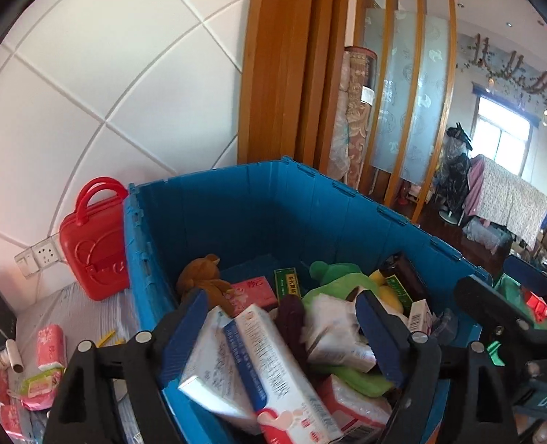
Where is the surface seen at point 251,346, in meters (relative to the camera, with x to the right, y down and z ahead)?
(-0.018, 0.097, 0.157)

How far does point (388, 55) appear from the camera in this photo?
3.203ft

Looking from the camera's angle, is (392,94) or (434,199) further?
(434,199)

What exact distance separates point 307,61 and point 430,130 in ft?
2.870

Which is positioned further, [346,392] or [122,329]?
[122,329]

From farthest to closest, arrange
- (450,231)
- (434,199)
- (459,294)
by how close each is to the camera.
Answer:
1. (434,199)
2. (450,231)
3. (459,294)

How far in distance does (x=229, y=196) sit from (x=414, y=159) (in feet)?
3.977

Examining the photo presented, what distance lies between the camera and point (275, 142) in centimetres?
78.8

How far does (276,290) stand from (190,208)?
11.05 inches

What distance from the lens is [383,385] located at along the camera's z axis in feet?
0.536

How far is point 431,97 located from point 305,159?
3.023 feet

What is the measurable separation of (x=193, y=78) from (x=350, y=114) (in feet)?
2.713

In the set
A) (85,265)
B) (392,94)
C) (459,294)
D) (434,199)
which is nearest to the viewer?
(459,294)

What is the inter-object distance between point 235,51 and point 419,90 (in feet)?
3.544

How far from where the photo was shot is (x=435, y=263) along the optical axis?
0.302m

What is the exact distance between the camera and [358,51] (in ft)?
2.893

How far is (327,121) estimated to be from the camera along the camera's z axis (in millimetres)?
919

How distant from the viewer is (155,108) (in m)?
0.535

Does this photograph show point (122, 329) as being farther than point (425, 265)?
Yes

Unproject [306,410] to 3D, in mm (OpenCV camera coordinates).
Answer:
(19, 113, 100)

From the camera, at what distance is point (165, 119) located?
0.577m

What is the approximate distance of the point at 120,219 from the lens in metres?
0.446

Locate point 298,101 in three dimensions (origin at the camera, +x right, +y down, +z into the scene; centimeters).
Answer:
(8.9, -44.1, 73.7)
